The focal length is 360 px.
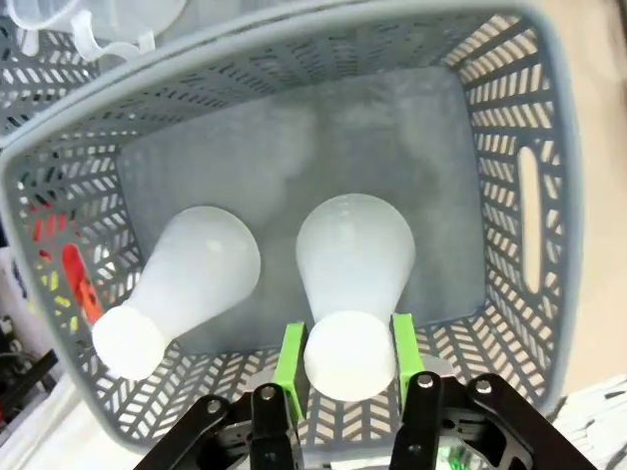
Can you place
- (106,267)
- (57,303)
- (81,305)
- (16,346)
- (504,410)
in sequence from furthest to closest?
(16,346) → (106,267) → (81,305) → (57,303) → (504,410)

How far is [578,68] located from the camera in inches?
8.42

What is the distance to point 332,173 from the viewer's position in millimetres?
258

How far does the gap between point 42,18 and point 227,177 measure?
0.588 ft

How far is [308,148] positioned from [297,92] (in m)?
0.04

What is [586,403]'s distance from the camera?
0.46 metres

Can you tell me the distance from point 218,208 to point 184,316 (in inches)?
4.17

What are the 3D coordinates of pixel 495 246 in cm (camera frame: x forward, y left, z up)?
(24.0, -13.1, -0.8)

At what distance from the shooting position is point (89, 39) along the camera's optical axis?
0.510ft

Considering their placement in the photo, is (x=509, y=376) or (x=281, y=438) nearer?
(x=281, y=438)

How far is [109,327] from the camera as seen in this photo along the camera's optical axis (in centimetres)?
15.5

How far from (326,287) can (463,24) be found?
0.460ft

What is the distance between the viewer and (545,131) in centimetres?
13.8

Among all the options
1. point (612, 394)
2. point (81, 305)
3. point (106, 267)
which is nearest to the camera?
point (81, 305)

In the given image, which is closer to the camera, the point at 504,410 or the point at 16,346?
the point at 504,410

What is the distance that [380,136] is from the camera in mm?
246

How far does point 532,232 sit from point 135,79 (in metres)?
0.29

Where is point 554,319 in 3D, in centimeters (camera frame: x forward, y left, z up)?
(15.7, -12.6, -4.4)

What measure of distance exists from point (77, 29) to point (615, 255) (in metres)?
0.45

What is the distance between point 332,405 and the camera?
0.22 m

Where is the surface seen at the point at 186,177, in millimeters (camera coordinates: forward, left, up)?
(271, 100, 46)

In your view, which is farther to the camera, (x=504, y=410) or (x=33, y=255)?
(x=33, y=255)

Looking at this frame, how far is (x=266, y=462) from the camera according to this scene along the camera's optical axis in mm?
78
